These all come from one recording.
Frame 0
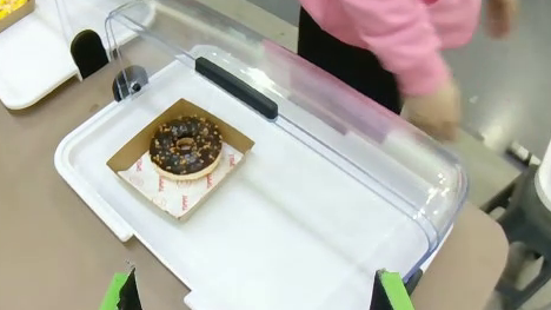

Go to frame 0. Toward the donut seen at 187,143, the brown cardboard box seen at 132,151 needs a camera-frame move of 7 centimetres to the right, 1 centimetre up and 0 centimetres back.
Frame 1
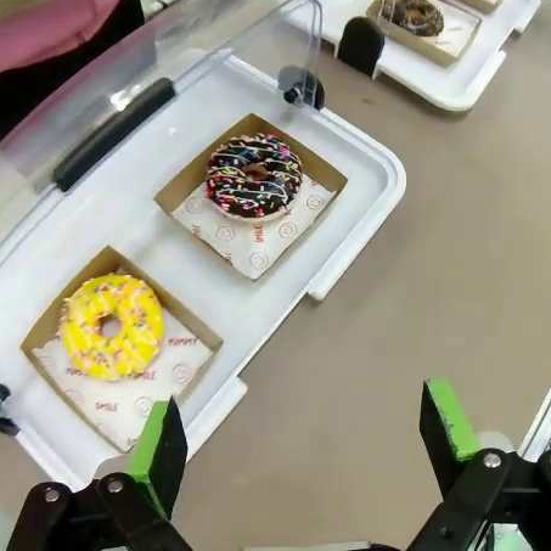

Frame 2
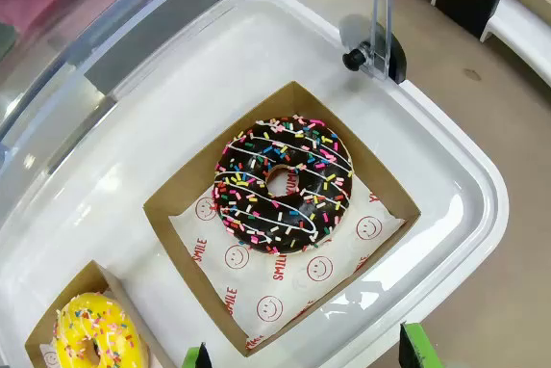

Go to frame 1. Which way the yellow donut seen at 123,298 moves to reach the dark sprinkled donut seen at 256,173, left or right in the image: right.
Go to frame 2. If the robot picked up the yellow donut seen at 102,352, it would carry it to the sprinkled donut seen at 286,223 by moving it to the right in the frame.
